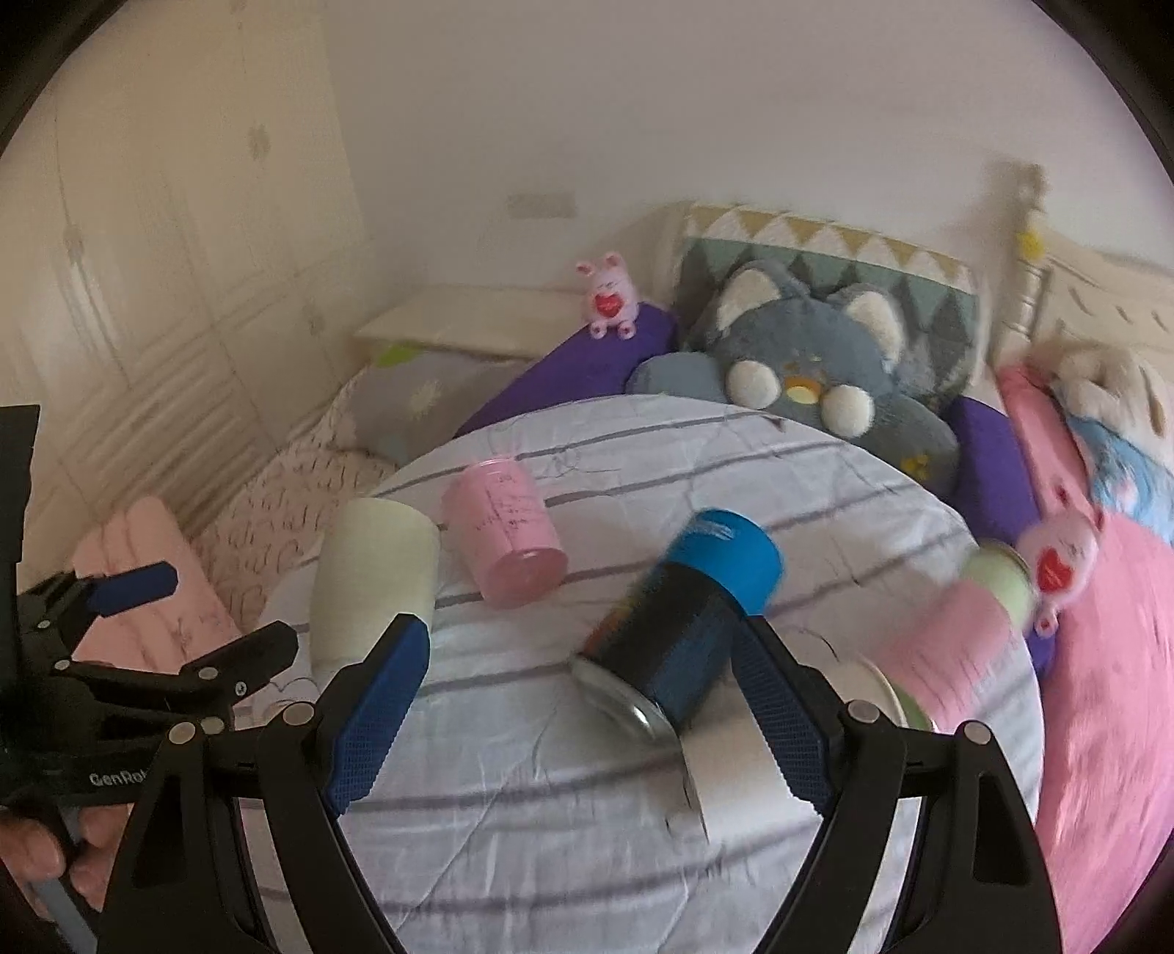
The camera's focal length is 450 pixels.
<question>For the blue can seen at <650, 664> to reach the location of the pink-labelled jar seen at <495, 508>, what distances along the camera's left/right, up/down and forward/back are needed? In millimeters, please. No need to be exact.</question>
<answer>Left: 77 millimeters, then up: 65 millimeters, then forward: 71 millimeters</answer>
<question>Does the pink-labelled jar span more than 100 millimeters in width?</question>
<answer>No</answer>
